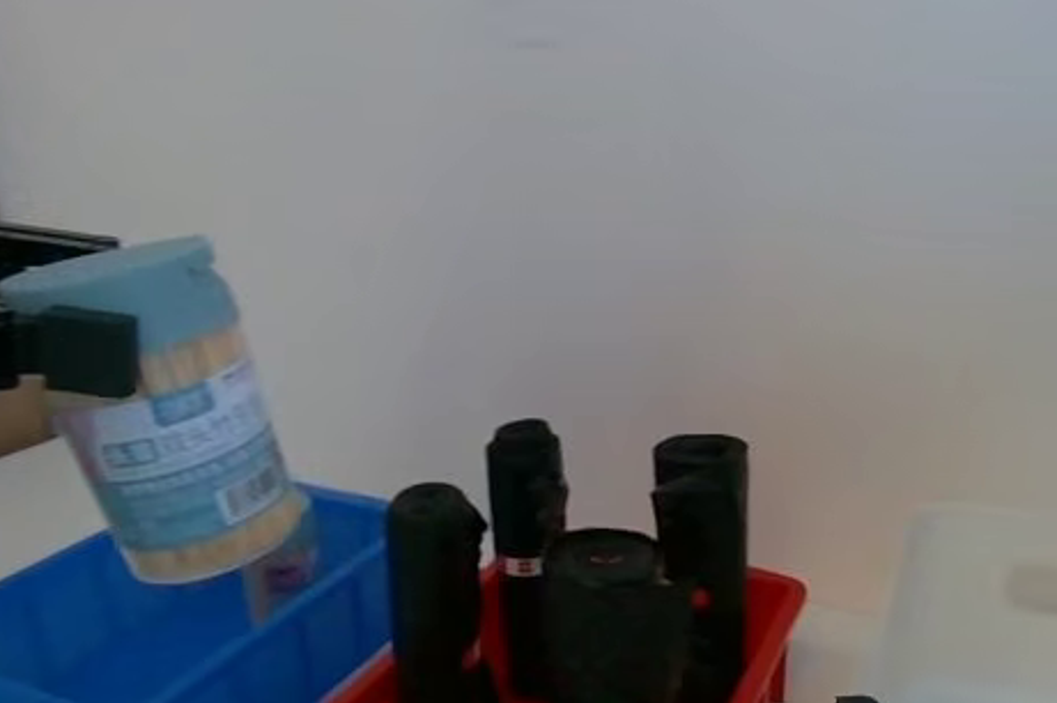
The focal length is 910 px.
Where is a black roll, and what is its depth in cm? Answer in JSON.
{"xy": [619, 623], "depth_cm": 32.7}
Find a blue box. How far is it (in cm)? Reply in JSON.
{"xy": [113, 692], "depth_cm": 52.5}
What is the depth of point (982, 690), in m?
0.512
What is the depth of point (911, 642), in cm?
50.2
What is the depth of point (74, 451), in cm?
22.1
